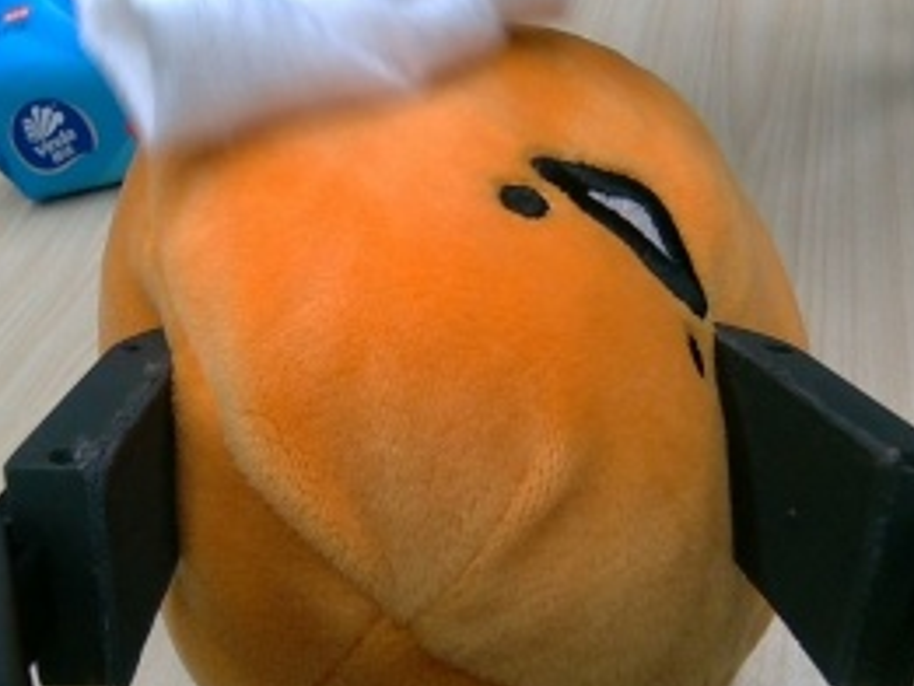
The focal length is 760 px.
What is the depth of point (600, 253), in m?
0.081
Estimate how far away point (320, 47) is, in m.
0.096
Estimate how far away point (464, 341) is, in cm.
7.2
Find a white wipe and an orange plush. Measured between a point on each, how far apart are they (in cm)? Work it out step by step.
White wipe: at (232, 36), depth ≈ 9.1 cm
Orange plush: at (435, 271), depth ≈ 7.5 cm
Difference across the image ≈ 3.7 cm
Depth difference = 9.1 - 7.5 = 1.6 cm
Straight-line distance = √(difference across the image² + depth difference²) = √(3.7² + 1.6²) = 4.0 cm
